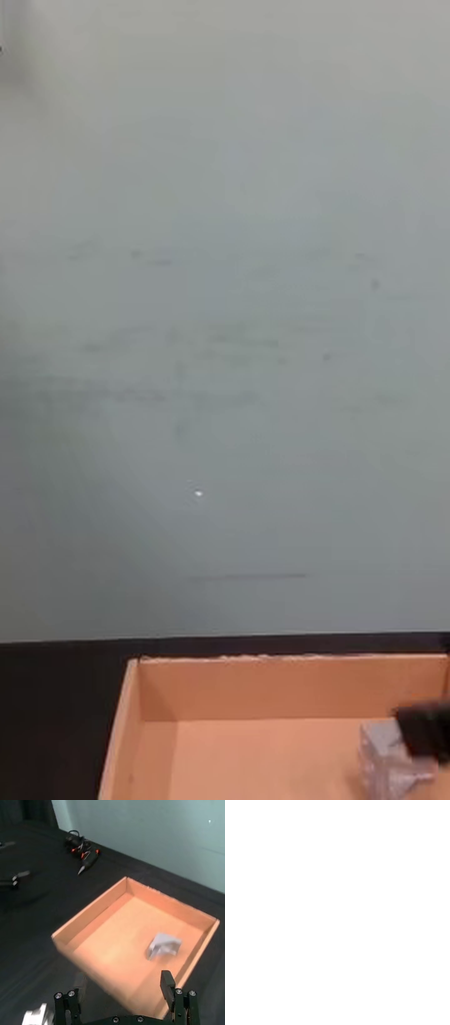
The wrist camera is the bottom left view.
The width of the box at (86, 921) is 0.202 meters.
